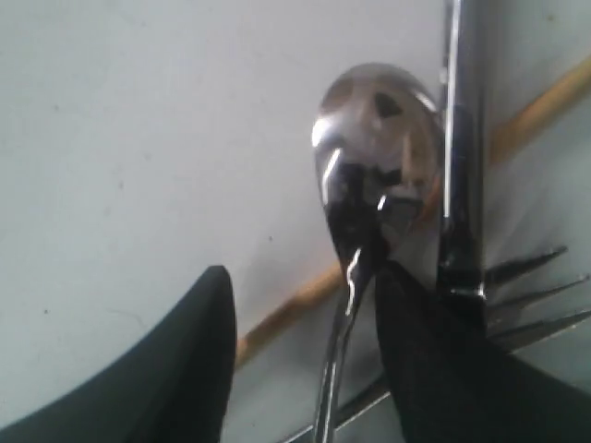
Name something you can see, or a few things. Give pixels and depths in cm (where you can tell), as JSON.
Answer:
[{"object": "wooden chopstick", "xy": [295, 309], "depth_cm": 13.0}, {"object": "steel spoon", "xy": [379, 148]}, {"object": "knife", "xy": [462, 138], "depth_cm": 10.9}, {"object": "fork tines", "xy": [536, 295], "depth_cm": 11.9}]

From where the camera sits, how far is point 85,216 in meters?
0.142

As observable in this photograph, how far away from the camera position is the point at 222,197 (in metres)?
0.134

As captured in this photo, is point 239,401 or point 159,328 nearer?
point 159,328

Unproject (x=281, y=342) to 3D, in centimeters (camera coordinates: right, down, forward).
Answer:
(-0.4, 4.1, 13.3)

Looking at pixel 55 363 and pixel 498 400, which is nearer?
pixel 498 400

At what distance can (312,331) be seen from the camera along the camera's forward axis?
13.0 cm

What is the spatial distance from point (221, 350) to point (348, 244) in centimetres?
4.2

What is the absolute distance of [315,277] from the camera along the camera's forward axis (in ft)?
0.426

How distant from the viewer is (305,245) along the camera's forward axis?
0.423 feet

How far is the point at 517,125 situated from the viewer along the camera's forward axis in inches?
4.47

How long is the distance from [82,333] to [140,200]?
4.9cm

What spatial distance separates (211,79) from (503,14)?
77mm

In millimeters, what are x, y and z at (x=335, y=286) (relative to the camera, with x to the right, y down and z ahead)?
(11, 23, 126)

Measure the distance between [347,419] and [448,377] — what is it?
0.059 m

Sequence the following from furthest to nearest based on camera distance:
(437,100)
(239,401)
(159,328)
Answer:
(239,401) > (437,100) > (159,328)

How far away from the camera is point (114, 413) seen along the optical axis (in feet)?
0.211

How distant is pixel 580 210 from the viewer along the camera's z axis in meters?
0.115
